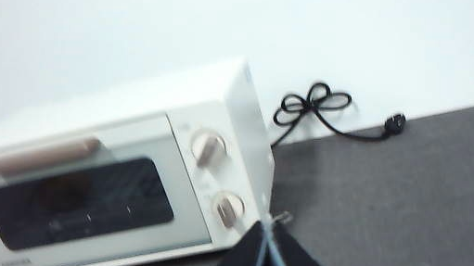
What's the forward offset of the handle from the fingertips along the tool axis?
A) 890 mm
B) 291 mm
C) 509 mm
B
In this wrist-cam shot, is the handle on the left or the right side of the fingers?
A) right
B) left
B
